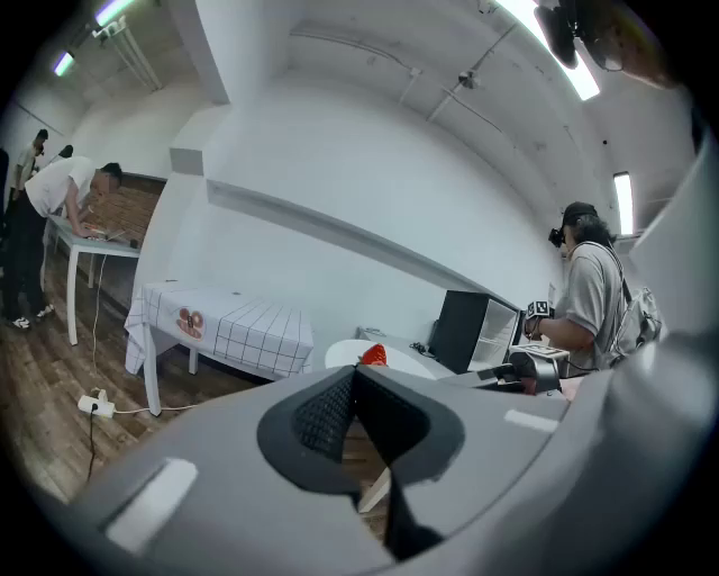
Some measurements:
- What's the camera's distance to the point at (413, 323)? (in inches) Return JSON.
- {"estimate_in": 58.7}
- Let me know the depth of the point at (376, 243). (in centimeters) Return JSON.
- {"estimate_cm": 138.6}
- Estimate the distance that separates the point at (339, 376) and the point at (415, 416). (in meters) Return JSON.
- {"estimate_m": 0.050}
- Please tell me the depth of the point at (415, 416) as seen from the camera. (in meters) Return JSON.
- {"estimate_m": 0.060}
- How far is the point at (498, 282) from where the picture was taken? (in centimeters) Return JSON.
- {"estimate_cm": 164.1}
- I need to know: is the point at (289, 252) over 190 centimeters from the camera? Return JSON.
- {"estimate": false}
